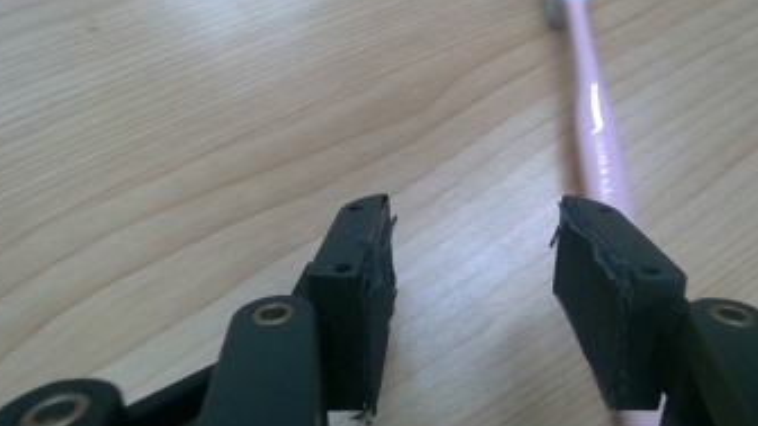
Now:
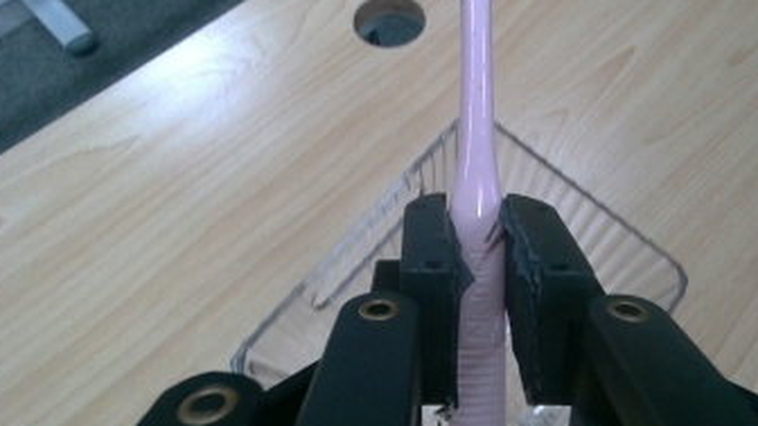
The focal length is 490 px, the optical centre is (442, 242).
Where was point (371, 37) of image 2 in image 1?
out of view
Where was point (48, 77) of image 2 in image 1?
out of view
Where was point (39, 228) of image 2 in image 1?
out of view
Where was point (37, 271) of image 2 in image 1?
out of view
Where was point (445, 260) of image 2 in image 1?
on the gripper
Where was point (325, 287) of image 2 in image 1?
out of view
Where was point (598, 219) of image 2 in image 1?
out of view
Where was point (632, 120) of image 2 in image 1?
out of view
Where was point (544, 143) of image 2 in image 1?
out of view
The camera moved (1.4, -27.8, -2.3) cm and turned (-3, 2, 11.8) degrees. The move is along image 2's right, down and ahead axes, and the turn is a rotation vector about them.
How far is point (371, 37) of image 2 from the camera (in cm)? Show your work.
In image 1: out of view, so can't triangulate
Depth by eye ≈ 33.7 cm
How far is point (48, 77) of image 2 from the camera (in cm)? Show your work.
In image 1: out of view, so can't triangulate
Depth by eye ≈ 106.3 cm
